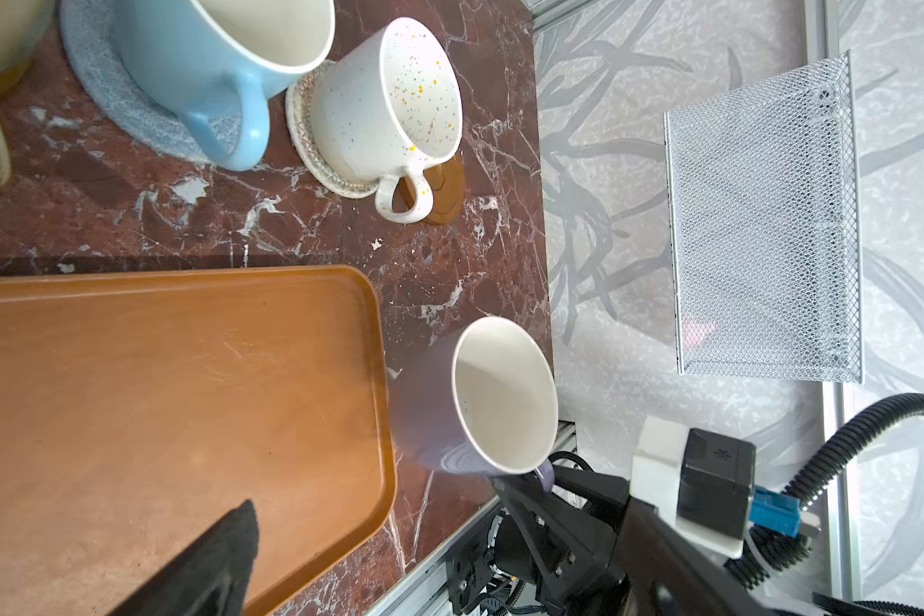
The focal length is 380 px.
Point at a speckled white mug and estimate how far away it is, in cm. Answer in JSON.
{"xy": [386, 110], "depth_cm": 24.7}
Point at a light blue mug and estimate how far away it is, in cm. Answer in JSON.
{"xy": [221, 40], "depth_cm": 15.8}
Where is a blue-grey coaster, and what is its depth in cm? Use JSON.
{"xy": [145, 120], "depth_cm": 22.2}
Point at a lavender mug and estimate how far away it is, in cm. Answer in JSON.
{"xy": [506, 422], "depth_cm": 27.3}
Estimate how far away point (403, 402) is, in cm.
25.6
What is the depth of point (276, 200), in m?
0.290
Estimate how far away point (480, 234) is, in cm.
51.2
